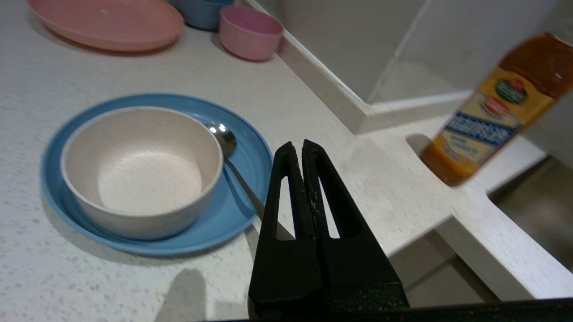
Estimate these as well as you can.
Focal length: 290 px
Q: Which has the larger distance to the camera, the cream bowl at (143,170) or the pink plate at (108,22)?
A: The more distant is the pink plate.
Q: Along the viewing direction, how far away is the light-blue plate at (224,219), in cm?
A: Its depth is about 26 cm.
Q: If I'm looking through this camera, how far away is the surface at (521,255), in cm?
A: The surface at (521,255) sits about 37 cm away.
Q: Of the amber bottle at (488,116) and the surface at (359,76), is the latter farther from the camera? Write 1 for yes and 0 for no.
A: 1
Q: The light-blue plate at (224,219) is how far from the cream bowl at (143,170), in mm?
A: Roughly 92 mm in a straight line.
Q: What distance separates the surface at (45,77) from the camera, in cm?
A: The camera is 34 cm from the surface at (45,77).
